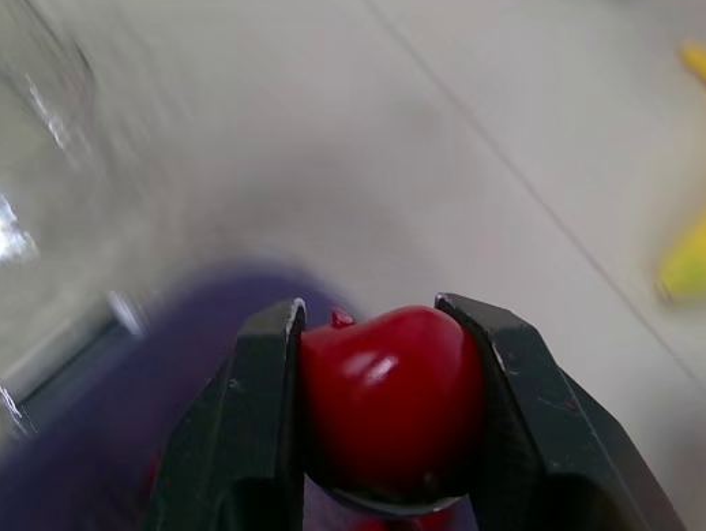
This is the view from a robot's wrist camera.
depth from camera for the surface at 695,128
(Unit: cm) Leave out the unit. 34.4
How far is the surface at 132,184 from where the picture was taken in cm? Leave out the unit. 25.5
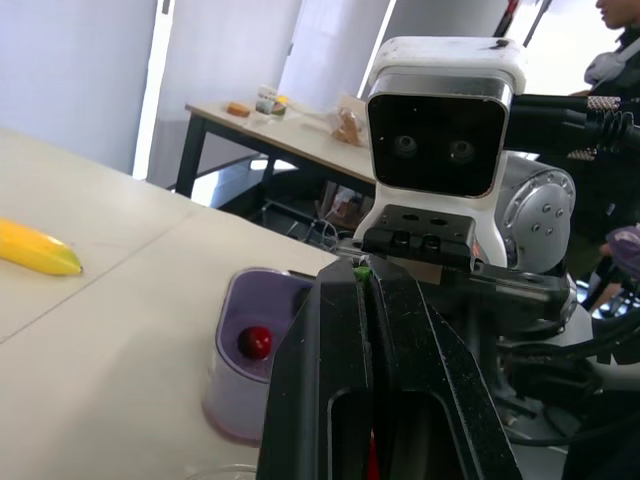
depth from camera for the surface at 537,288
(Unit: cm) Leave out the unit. 12.8
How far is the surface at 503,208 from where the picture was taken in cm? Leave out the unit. 21.8
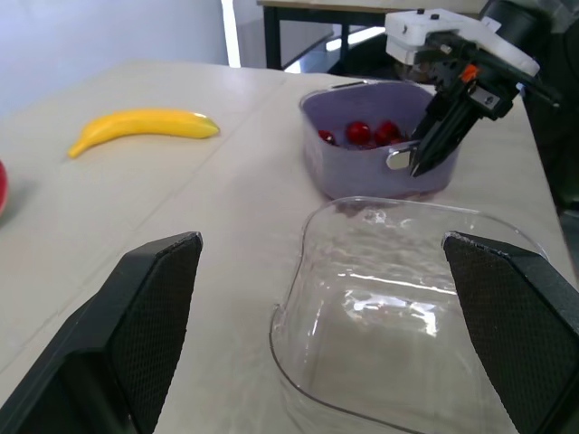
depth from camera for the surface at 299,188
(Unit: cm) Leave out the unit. 38.4
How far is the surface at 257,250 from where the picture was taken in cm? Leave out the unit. 31.3
